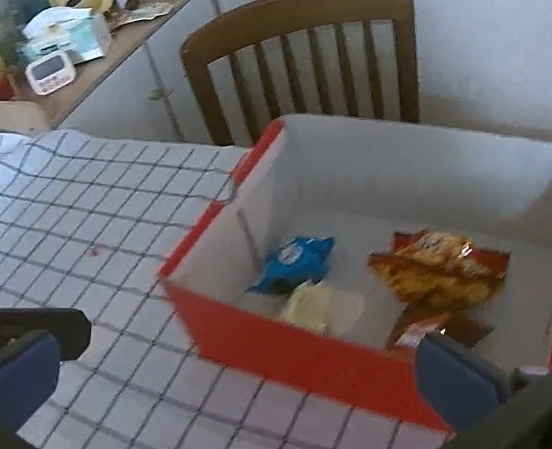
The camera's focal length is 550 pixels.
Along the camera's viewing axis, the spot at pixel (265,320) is 354 mm out.
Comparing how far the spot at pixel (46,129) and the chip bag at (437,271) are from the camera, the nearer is the chip bag at (437,271).
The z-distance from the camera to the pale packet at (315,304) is 434 mm.
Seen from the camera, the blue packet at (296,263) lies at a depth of 461 mm.
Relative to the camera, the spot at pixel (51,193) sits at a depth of 710 mm.
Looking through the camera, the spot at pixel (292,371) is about 401 mm away.
